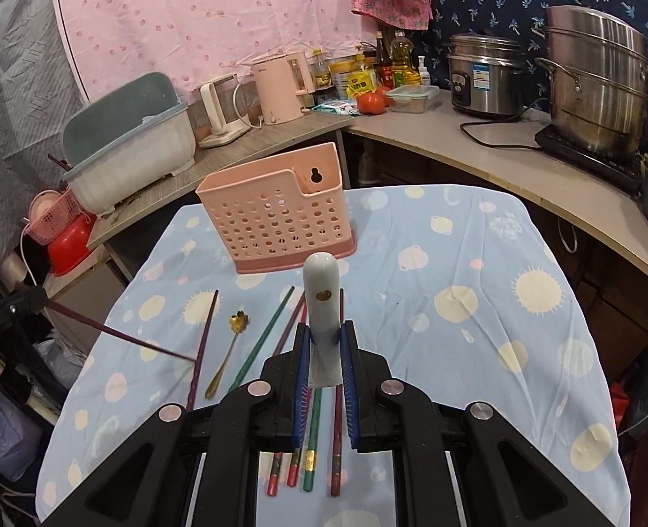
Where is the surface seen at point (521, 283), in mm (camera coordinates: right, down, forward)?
(236, 24, 290)

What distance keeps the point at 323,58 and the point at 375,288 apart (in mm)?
1056

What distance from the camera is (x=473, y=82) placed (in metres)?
0.62

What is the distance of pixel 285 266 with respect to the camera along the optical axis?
0.41 meters

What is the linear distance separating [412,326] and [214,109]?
0.81m

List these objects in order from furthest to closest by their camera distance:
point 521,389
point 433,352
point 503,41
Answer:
point 503,41
point 433,352
point 521,389

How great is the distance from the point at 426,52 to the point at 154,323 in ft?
4.60

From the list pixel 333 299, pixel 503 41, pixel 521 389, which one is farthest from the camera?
pixel 503 41

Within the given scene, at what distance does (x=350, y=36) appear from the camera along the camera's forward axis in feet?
3.15

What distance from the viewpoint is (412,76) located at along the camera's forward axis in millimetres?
886

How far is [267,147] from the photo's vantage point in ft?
2.29

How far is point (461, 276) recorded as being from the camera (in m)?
0.33

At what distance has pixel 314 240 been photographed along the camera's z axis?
389mm

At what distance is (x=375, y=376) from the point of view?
0.267 feet

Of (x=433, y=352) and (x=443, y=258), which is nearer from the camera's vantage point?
(x=433, y=352)

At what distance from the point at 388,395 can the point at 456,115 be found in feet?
2.98

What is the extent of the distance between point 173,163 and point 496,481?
84.5 centimetres

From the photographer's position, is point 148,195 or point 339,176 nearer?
point 339,176

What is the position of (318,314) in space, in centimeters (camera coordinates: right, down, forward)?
(-0.2, 1.9, 10.8)

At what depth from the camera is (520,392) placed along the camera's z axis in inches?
8.02

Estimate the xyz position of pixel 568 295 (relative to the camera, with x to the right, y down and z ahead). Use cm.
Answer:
(28.8, 3.9, 25.1)

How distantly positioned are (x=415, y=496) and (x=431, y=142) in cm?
68.6

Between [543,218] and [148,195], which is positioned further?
[148,195]
